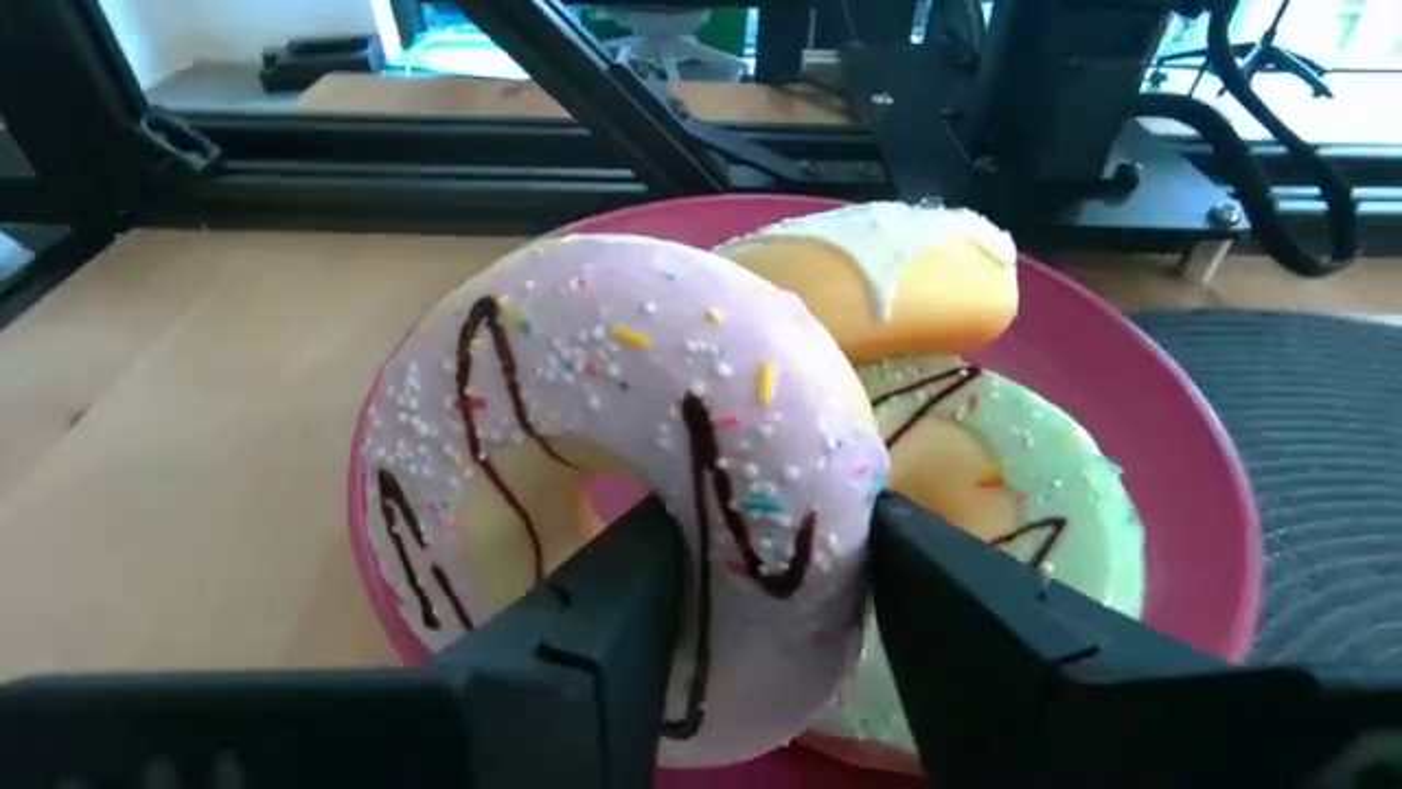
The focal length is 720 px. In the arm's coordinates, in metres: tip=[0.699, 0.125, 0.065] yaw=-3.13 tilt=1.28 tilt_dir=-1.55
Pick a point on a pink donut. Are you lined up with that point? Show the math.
Pink donut: pixel (625, 448)
Where the gripper would land if lowered straight down: (781, 518)
Offset right in the picture ≈ -0.021 m
Offset up in the picture ≈ -0.007 m (measured in the arm's xy plane; from this camera angle, the point appears above the landing spot)
Picture right, in the arm's axes = (cos(yaw), sin(yaw)) = (cos(-3.13), sin(-3.13)) = (-1.000, -0.012)
Picture up, in the arm's axes = (-sin(yaw), cos(yaw)) = (0.012, -1.000)
Move = offset right * picture right + offset up * picture up = -0.021 * (-1.000, -0.012) + (-0.007) * (0.012, -1.000) = (0.021, 0.007) m
Goal = tip + move = (0.699, 0.125) + (0.021, 0.007) = (0.720, 0.132) m
Distance to move = sqrt(0.021^2 + 0.007^2) = 0.022 m
Lined up (within 0.02 m)? 0.022 >= 0.02, so no
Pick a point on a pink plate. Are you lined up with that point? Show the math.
Pink plate: pixel (1194, 505)
Where the gripper would land if lowered straight down: (781, 518)
Offset right in the picture ≈ 0.095 m
Offset up in the picture ≈ 0.034 m
Picture right, in the arm's axes = (cos(yaw), sin(yaw)) = (cos(-3.13), sin(-3.13)) = (-1.000, -0.012)
Picture up, in the arm's axes = (-sin(yaw), cos(yaw)) = (0.012, -1.000)
Move = offset right * picture right + offset up * picture up = 0.095 * (-1.000, -0.012) + 0.034 * (0.012, -1.000) = (-0.095, -0.035) m
Goal = tip + move = (0.699, 0.125) + (-0.095, -0.035) = (0.604, 0.090) m
Distance to move = sqrt((-0.095)^2 + (-0.035)^2) = 0.101 m
Lined up (within 0.02 m)? 0.101 >= 0.02, so no
